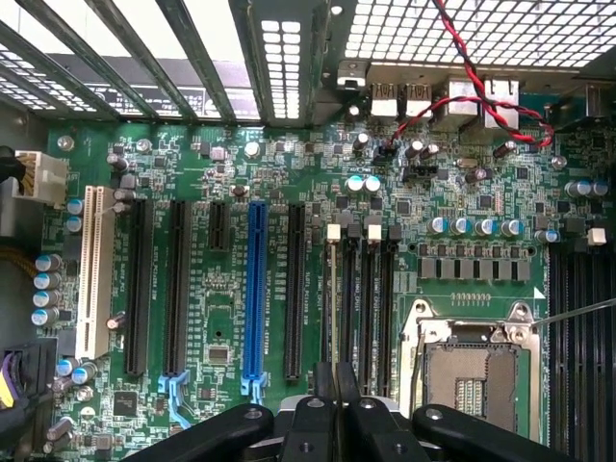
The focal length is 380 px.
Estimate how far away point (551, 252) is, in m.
0.208
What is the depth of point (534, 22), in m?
0.144
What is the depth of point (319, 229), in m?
0.207
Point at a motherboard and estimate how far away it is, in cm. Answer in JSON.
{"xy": [223, 260], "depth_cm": 20.5}
